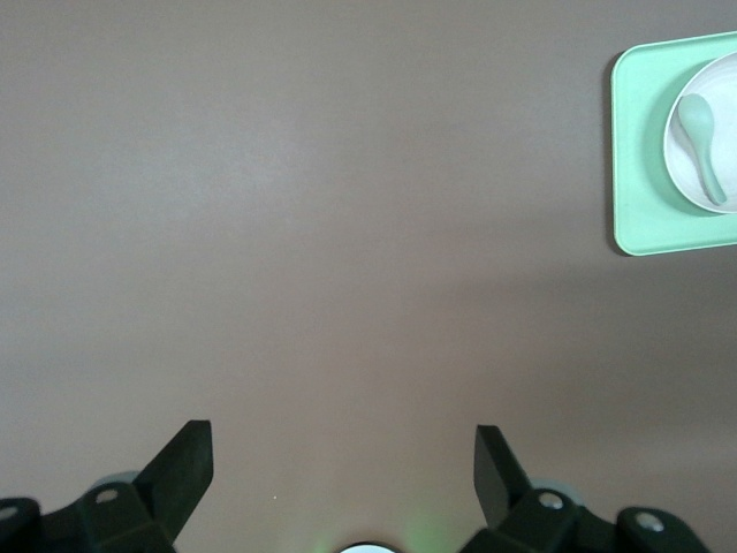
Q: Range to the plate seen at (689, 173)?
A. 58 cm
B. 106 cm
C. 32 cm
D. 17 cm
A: A. 58 cm
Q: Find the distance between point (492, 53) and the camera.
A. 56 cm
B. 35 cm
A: A. 56 cm
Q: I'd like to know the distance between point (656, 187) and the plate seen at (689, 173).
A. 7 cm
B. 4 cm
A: B. 4 cm
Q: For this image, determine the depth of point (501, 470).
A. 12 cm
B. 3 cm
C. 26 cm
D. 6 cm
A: A. 12 cm
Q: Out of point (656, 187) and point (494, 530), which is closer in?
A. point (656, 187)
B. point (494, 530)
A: B. point (494, 530)
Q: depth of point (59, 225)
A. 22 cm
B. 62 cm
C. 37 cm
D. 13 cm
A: B. 62 cm
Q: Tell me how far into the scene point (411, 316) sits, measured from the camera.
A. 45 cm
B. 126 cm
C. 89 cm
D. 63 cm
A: D. 63 cm
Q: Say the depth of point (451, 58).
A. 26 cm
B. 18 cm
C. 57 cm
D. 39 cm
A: C. 57 cm
